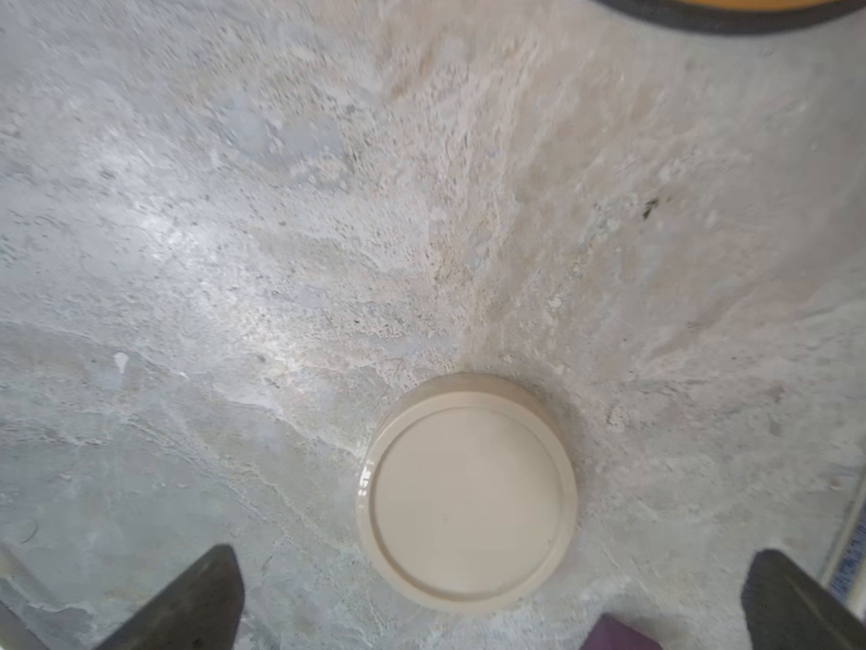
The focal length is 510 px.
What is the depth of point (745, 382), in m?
0.199
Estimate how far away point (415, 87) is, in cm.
18.3
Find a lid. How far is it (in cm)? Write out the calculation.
Position in the image: (466, 484)
Endpoints: (467, 374), (467, 611)
Size in the image = 611 − 374 = 237 px
Physical size ≈ 8.6 cm
Depth = focal length × physical size ÷ size in the image = 510 × 8.6 ÷ 237 = 18.5 cm
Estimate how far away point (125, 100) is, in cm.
18.1
